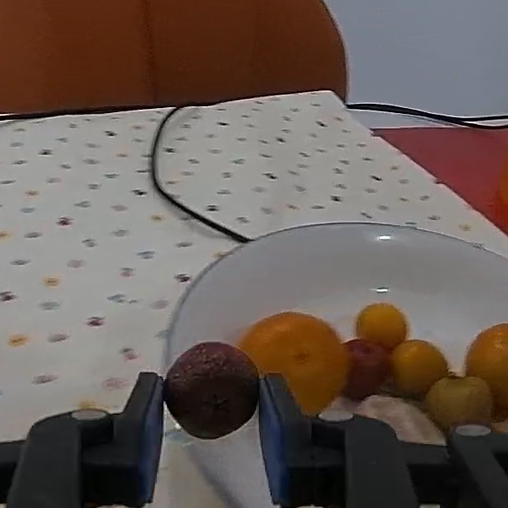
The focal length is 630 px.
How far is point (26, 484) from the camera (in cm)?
7.9
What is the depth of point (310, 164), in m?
0.456
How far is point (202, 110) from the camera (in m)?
0.509
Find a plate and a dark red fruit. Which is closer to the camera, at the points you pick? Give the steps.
Plate: pixel (453, 287), depth ≈ 29.9 cm
Dark red fruit: pixel (209, 382), depth ≈ 14.1 cm
Depths: 14.1 < 29.9
Closer: dark red fruit
